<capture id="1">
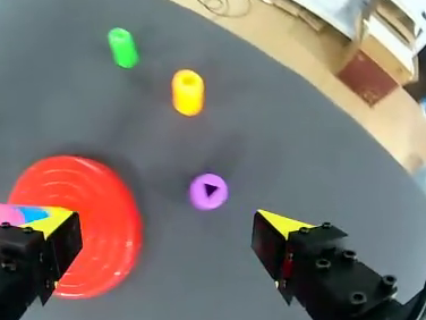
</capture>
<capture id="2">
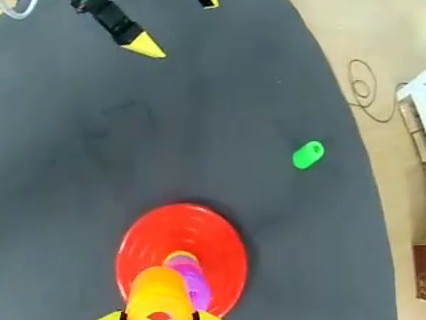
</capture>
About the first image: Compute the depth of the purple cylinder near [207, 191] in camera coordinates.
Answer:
Roughly 22.2 centimetres.
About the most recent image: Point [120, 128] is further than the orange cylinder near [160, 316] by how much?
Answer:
Point [120, 128] is farther by 30.0 centimetres.
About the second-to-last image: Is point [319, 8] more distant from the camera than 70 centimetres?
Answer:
Yes.
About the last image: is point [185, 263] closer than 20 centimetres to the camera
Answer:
No.
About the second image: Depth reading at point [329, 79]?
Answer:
I'd estimate 45.6 centimetres.
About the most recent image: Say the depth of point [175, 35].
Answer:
45.2 centimetres from the camera.
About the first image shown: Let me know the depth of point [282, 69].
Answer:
Maybe 31.0 centimetres.
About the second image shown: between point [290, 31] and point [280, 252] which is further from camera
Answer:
Point [290, 31].
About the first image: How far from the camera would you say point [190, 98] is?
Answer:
25.2 centimetres or so.
